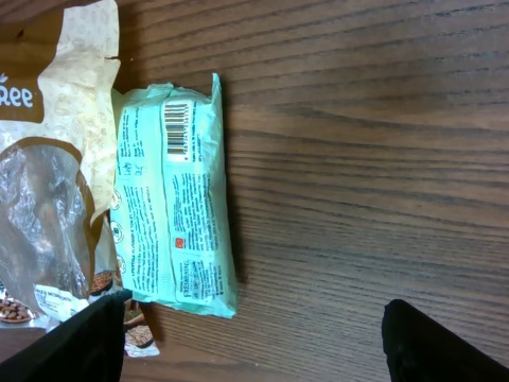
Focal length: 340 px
Question: How far does the teal packet at pixel (170, 203) extend at its longest? Reply in plain English.
Answer: It measures roughly 12.1 cm.

Question: I need the actual distance from the teal packet at pixel (170, 203) to the brown snack pouch at pixel (21, 81), not the on-screen one. Reply in plain English.
Answer: Estimated: 10.2 cm.

